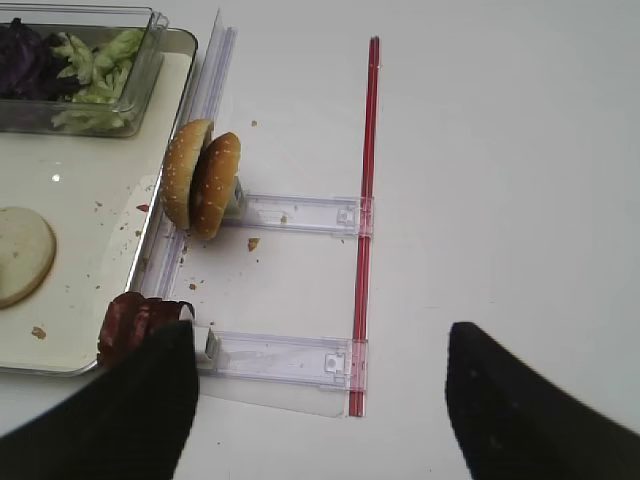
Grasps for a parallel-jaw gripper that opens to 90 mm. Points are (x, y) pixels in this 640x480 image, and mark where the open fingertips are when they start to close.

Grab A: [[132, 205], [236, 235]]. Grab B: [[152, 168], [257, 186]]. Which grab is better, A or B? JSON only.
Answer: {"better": "B", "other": "slips"}

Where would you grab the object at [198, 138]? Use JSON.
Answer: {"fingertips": [[160, 166], [252, 181]]}

